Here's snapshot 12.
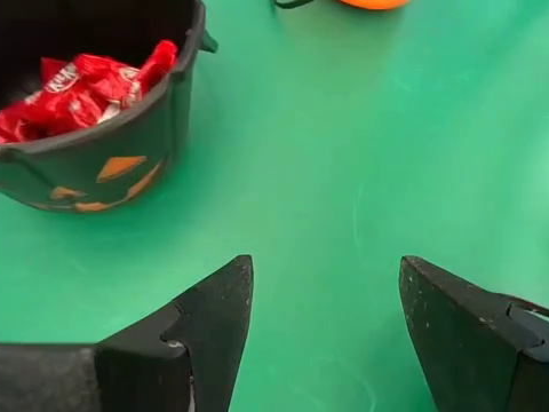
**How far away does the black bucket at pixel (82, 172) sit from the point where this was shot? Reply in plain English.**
The black bucket at pixel (82, 172) appears at a camera distance of 19.3 centimeters.

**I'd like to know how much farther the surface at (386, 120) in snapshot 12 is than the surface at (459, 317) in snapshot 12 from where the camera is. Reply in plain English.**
Seen from the camera, the surface at (386, 120) in snapshot 12 lies further off than the surface at (459, 317) in snapshot 12 by about 29.9 centimeters.

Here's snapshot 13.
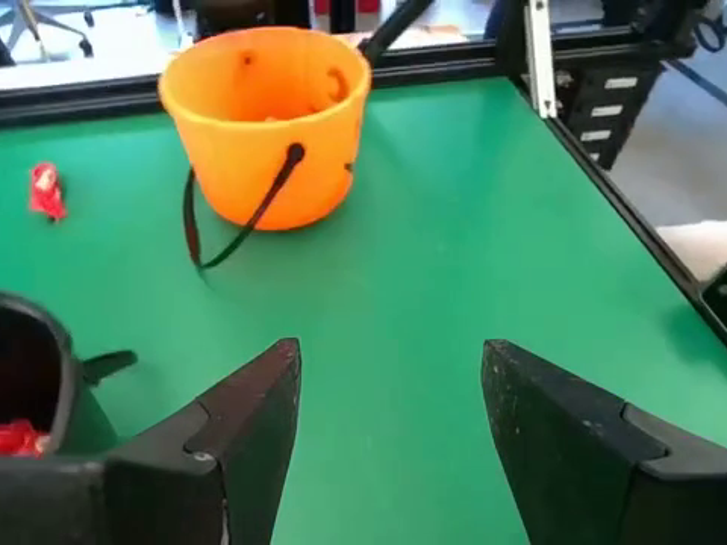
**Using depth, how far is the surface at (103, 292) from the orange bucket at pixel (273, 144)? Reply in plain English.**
As the crow flies, the surface at (103, 292) to the orange bucket at pixel (273, 144) is 20.6 centimeters.

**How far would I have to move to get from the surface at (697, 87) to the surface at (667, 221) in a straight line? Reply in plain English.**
As the crow flies, the surface at (697, 87) to the surface at (667, 221) is 105.9 centimeters.

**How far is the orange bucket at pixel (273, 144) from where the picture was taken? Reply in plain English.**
The range from the camera to the orange bucket at pixel (273, 144) is 37.0 centimeters.

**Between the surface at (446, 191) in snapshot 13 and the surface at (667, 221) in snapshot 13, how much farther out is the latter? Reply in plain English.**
Behind the surface at (446, 191) in snapshot 13, at a greater camera distance, sits the surface at (667, 221) in snapshot 13, by 125.2 centimeters.

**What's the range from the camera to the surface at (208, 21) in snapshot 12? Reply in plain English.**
The surface at (208, 21) in snapshot 12 has a depth from the camera of 37.2 centimeters.

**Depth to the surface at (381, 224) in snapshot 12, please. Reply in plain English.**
The image puts the surface at (381, 224) in snapshot 12 at a depth of 32.9 centimeters.

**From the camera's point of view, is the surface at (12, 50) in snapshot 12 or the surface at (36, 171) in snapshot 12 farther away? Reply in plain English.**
Between the surface at (36, 171) in snapshot 12 and the surface at (12, 50) in snapshot 12, the one lying at greater depth is the surface at (12, 50) in snapshot 12.

